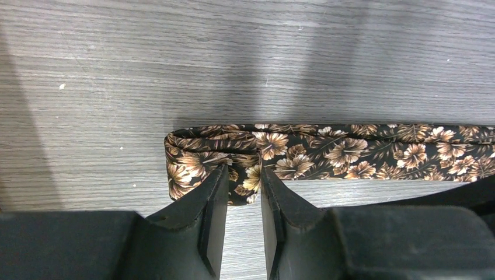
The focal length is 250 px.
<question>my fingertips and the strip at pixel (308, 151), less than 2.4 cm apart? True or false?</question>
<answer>False.</answer>
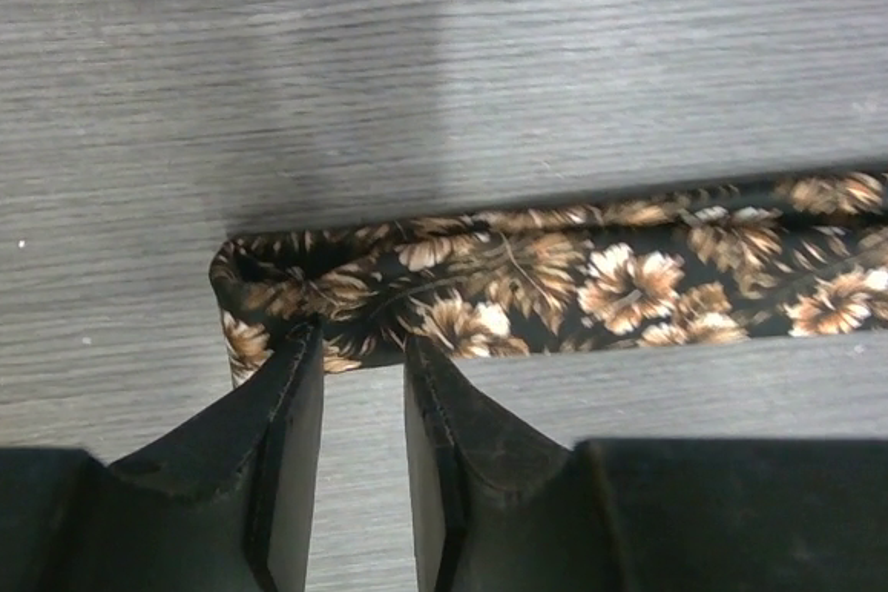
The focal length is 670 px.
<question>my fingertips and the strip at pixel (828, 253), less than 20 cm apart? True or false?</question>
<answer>True.</answer>
